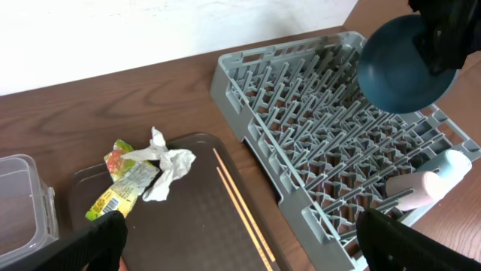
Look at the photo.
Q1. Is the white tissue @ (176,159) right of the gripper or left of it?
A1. left

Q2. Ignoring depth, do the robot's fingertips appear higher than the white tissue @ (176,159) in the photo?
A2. no

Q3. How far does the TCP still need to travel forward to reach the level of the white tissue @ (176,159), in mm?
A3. 281

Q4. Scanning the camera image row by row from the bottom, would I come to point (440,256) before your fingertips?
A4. yes

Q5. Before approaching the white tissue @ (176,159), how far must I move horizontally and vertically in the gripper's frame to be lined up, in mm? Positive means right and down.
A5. [-111, 144]

